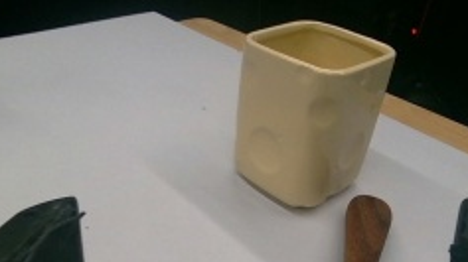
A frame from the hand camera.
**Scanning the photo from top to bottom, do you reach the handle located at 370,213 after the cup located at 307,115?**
Yes.

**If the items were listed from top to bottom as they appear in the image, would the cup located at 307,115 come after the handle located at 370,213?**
No.

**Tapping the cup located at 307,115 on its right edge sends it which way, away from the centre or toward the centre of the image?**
Toward the centre.

